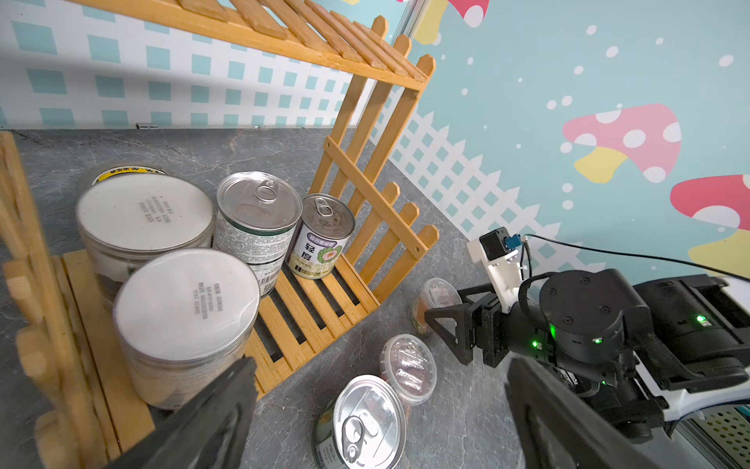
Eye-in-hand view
[INFO] the pull-tab tin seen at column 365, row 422 left/right of gripper: left
[INFO] the pull-tab tin forward offset from the fingertips along the tool axis: 3.1 in
